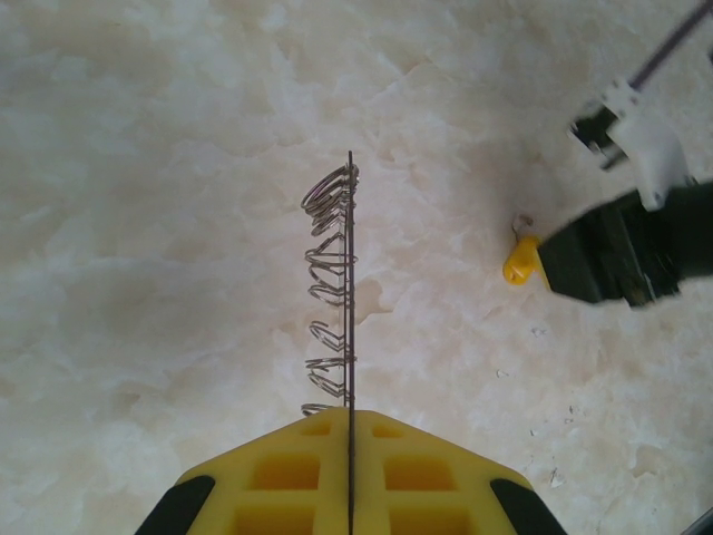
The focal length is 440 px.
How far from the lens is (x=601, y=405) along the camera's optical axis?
0.374 m

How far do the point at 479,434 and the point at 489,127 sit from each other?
247mm

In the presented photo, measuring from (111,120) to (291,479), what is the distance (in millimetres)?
248

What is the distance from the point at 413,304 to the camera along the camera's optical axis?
0.313m

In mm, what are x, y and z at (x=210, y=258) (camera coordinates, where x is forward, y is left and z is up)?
(261, 83, 8)

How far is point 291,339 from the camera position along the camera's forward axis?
0.274 m

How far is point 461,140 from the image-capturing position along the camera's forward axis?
0.355m

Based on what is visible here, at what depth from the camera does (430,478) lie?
73 millimetres

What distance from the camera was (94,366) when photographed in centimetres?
22.9

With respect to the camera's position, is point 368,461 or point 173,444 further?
point 173,444

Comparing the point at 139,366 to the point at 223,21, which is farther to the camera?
the point at 223,21

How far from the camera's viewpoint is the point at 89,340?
22.9cm

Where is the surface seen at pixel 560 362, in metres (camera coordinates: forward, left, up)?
(0.362, -0.176, -0.076)

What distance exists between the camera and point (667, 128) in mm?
263

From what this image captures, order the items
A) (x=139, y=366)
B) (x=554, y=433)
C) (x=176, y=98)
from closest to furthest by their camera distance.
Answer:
(x=139, y=366) → (x=176, y=98) → (x=554, y=433)

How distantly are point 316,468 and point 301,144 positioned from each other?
0.255 meters

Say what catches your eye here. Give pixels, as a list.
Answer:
- keyring (347, 269)

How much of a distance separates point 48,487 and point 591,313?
40.7 cm
